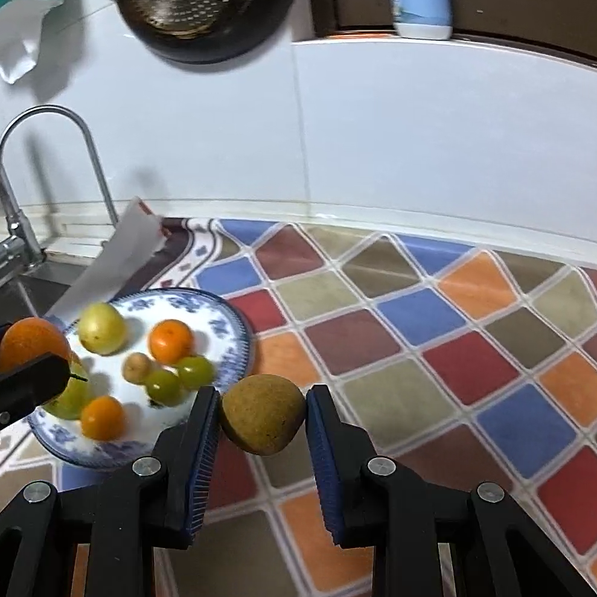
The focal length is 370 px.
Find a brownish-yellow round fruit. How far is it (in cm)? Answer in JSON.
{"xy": [264, 424], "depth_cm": 10.6}
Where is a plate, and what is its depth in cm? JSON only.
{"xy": [233, 328], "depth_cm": 33.4}
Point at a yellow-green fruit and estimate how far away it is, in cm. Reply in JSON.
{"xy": [101, 328], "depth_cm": 31.7}
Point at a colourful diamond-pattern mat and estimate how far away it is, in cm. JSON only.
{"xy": [469, 364], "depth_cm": 27.4}
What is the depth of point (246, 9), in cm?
27.5
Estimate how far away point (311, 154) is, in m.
0.39
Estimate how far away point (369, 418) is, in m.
0.25
